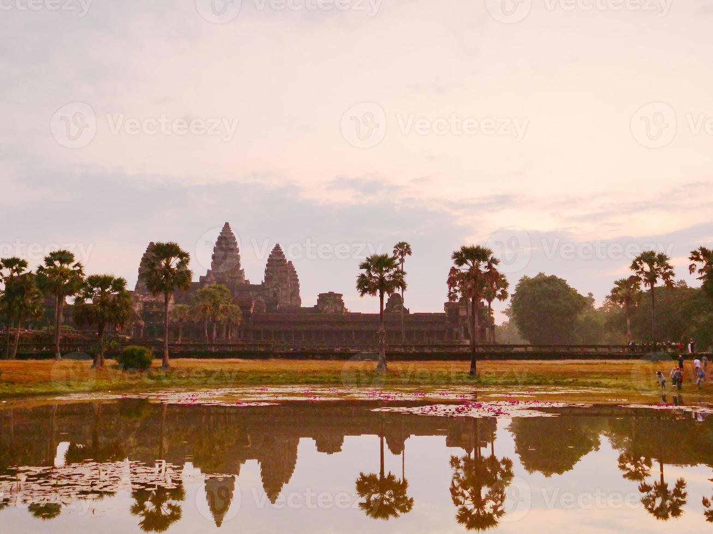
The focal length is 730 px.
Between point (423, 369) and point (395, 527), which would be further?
point (423, 369)

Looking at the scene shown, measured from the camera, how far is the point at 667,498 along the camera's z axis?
13445 millimetres

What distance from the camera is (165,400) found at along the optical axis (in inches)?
1277

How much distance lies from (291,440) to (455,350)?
52113 mm

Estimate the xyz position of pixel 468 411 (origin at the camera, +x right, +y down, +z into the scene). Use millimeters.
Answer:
(4106, 5318, 26969)

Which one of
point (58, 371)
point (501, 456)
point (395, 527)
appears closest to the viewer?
point (395, 527)

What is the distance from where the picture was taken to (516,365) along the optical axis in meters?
52.3

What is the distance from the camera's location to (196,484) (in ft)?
47.1

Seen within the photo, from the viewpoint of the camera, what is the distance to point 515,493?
45.9ft

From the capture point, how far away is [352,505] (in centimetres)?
1333

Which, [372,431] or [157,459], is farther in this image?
[372,431]

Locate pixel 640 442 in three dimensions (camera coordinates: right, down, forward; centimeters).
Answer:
(761, 471, 1966)

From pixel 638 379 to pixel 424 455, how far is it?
29.3m

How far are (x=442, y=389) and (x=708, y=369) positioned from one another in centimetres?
1732

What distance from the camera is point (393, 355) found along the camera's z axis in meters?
57.5

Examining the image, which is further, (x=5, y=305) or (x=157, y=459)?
(x=5, y=305)

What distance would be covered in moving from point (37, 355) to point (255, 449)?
4288cm

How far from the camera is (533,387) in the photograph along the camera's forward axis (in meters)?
41.8

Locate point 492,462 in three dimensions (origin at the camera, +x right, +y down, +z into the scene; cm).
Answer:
(312, 450, 1686)

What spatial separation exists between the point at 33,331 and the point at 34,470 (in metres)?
60.9

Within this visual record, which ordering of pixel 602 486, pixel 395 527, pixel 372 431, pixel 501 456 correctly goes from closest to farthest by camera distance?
1. pixel 395 527
2. pixel 602 486
3. pixel 501 456
4. pixel 372 431

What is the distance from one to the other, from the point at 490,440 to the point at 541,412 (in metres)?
7.34

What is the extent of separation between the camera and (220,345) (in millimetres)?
63688
